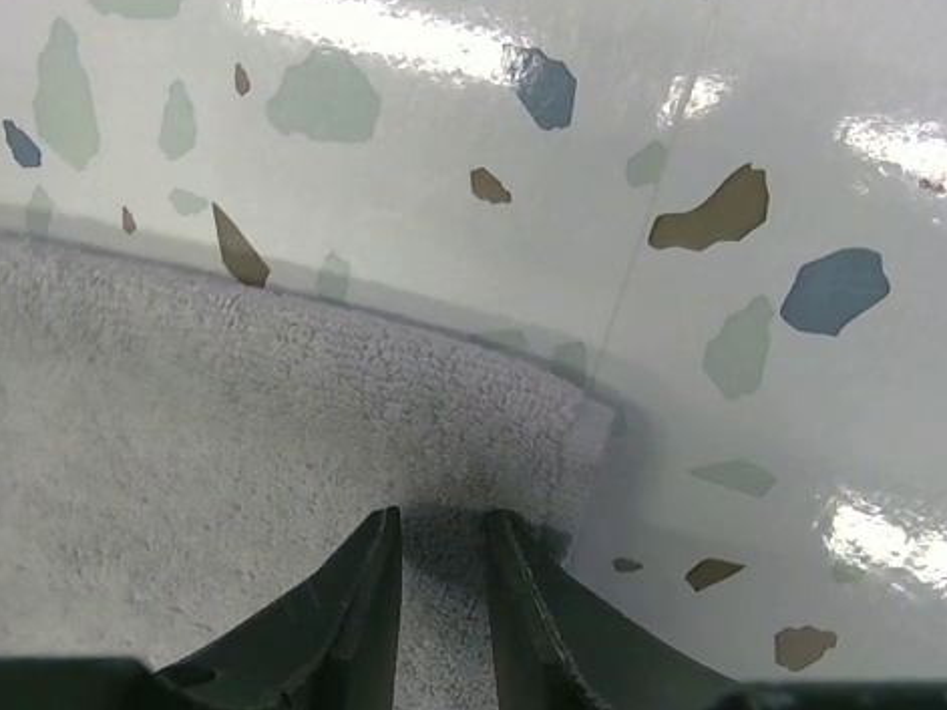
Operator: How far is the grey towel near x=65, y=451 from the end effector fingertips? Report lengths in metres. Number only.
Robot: 0.094
